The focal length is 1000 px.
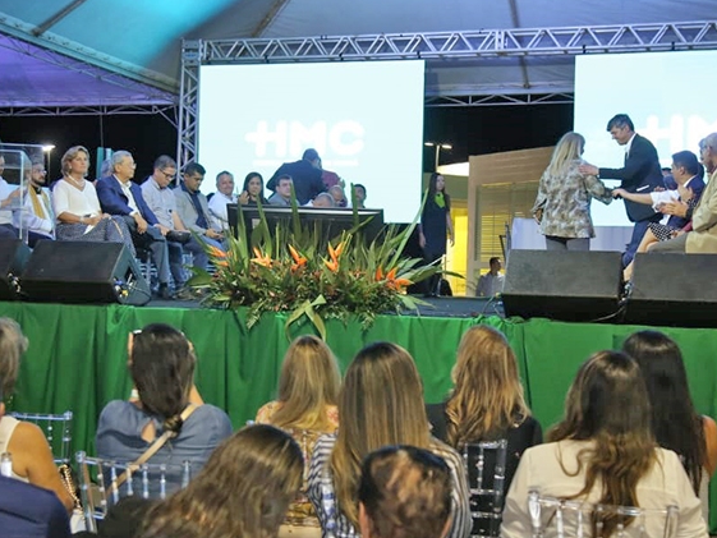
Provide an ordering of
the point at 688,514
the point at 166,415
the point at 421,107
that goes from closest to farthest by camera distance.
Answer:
the point at 688,514 → the point at 166,415 → the point at 421,107

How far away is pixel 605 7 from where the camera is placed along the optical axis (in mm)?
10671

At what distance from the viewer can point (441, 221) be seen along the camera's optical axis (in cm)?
1021

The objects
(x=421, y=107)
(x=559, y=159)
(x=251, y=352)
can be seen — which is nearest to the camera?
(x=251, y=352)

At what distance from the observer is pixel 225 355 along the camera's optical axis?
5.06m

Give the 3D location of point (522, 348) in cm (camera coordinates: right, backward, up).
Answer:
(77, -475, -37)

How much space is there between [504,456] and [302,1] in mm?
9037

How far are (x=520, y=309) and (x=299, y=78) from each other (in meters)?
6.80

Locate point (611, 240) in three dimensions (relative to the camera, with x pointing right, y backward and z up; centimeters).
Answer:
(262, -1051, 29)

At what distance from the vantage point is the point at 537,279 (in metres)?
4.83

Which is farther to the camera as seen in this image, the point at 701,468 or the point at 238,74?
the point at 238,74

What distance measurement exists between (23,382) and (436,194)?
5757mm

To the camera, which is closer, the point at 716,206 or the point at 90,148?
the point at 716,206

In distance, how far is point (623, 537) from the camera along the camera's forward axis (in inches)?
88.7

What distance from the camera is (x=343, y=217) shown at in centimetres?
586

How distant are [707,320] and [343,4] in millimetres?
7441

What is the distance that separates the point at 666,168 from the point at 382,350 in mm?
7499

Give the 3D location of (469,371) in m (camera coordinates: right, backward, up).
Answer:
(0.36, -3.27, -0.33)

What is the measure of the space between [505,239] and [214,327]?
6403mm

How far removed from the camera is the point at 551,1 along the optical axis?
10697 mm

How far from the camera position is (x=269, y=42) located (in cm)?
1125

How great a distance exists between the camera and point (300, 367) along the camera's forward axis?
10.00 feet

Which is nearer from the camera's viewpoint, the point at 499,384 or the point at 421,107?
the point at 499,384
